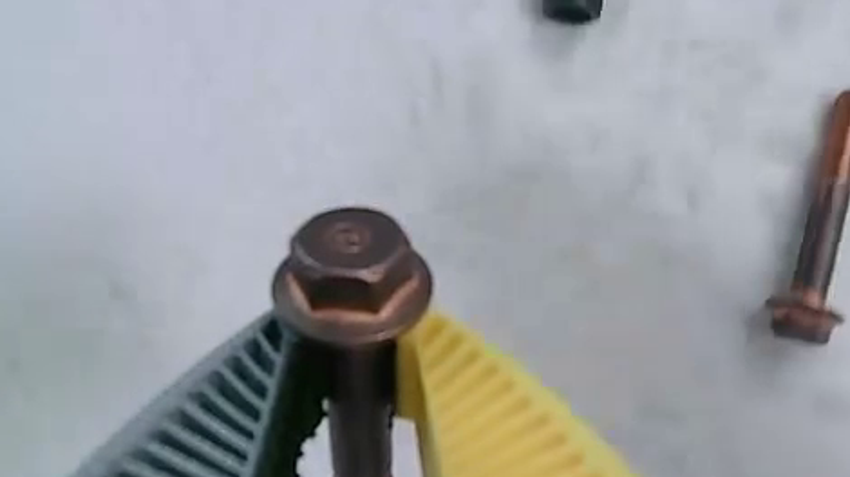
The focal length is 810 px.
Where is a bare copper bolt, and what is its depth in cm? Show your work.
Location: (802, 315)
Edges: (800, 339), (832, 106)
Size in the image = sqrt((832 - 800)**2 + (339 - 106)**2) = 235 px
Physical size ~ 7.2 cm
Distance = focal length * physical size / size in the image = 810 * 7.2 / 235 = 24.8 cm
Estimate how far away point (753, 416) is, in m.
0.236
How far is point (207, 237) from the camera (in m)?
0.260
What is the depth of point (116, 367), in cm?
25.6
